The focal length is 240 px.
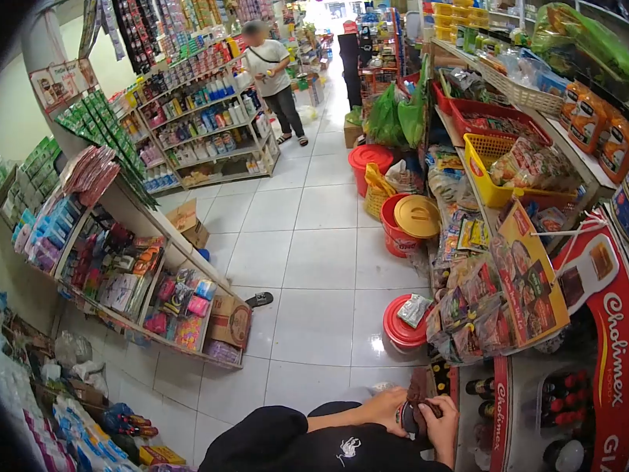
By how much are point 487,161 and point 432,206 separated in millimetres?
721

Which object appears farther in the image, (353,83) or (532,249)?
(353,83)

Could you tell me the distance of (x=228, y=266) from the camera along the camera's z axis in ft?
5.946

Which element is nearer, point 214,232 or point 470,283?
point 470,283

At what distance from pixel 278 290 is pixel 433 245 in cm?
106.5

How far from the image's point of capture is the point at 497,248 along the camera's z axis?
412 millimetres

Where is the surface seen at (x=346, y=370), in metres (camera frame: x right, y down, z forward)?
(0.175, 0.779, 1.249)

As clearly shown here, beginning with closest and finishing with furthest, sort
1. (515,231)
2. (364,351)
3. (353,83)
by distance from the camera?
(515,231) < (364,351) < (353,83)

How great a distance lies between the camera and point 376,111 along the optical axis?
153.7 cm

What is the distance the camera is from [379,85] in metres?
1.529

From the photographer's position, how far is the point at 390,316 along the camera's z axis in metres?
1.106

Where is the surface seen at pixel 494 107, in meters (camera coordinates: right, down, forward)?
(0.823, -0.607, 0.782)

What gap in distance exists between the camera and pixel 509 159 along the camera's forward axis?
0.592 m

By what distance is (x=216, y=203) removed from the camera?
2.290 metres

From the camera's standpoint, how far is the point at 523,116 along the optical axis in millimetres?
773

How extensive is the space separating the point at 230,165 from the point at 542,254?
2.819 m

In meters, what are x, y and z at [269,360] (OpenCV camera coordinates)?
(-0.292, 0.772, 1.367)

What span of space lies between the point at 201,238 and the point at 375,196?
1.457 metres

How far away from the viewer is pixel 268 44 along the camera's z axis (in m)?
1.859

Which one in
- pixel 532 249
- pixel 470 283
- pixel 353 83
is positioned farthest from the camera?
pixel 353 83

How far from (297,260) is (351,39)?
2.110 m

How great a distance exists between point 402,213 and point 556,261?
3.760 feet
